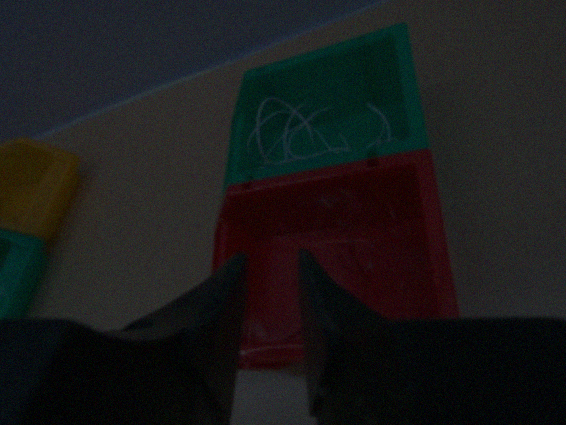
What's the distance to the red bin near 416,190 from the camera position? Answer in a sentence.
It's roughly 21.7 centimeters from the lens.
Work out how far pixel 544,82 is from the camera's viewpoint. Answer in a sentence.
It's about 28.9 centimeters away.
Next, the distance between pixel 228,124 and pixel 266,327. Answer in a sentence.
I get 24.6 centimeters.
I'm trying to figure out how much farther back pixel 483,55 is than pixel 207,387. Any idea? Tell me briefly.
25.2 centimeters.
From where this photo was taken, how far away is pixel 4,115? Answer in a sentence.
It's roughly 55.9 centimeters from the lens.
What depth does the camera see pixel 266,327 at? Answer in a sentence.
I'd say 28.0 centimeters.
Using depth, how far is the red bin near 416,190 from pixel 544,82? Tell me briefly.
Around 18.1 centimeters.
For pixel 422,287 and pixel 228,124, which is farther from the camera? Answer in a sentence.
Pixel 228,124 lies farther out.
